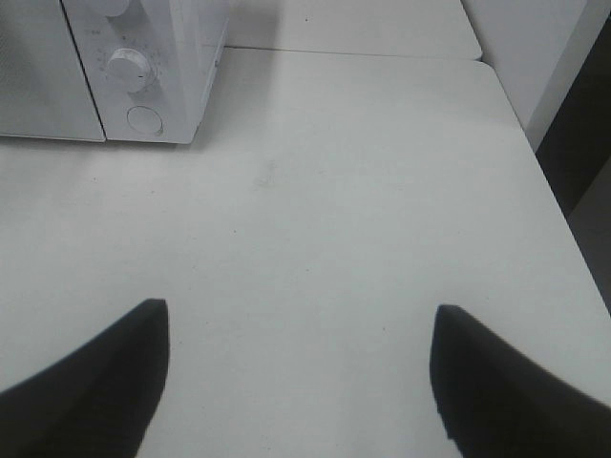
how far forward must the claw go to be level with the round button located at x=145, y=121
Estimated 40.7 cm.
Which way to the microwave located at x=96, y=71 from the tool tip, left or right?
It's left for the microwave.
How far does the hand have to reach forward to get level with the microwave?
It's 38.4 cm.
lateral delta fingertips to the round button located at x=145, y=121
It's 16.0 cm left.
